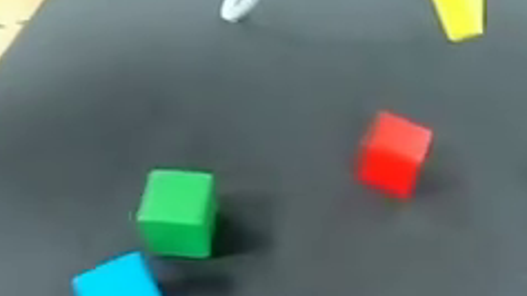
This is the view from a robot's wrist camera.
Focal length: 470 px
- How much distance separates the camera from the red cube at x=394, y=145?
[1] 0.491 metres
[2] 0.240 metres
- 2
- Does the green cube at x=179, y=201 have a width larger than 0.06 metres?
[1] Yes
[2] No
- 2
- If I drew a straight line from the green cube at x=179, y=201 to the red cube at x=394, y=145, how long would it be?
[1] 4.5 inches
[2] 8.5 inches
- 1
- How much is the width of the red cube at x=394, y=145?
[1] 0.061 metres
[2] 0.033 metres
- 2
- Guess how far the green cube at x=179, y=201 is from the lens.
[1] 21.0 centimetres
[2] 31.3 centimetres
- 1
